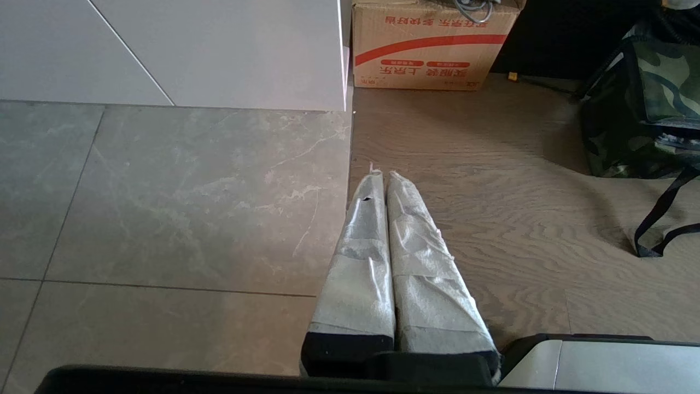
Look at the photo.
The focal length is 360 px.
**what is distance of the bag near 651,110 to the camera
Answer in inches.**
24.4

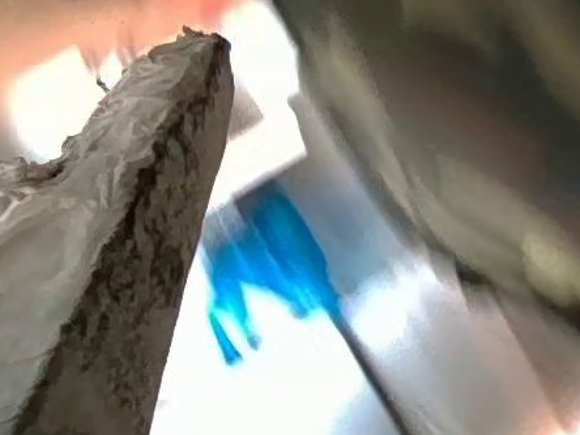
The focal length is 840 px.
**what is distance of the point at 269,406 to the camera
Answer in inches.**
114.6

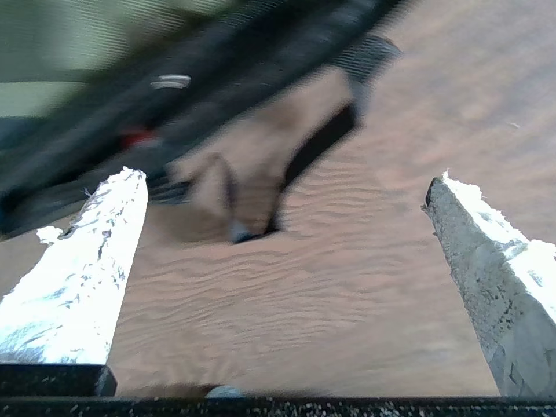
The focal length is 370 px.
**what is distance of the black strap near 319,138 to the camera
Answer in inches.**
13.2

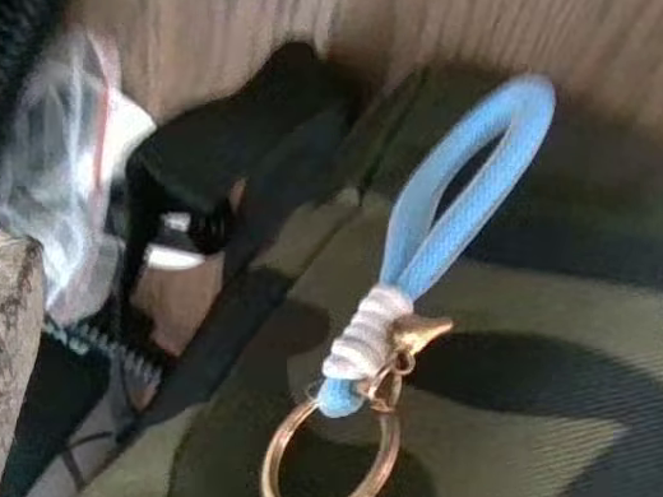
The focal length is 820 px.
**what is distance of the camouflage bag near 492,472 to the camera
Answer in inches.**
6.4

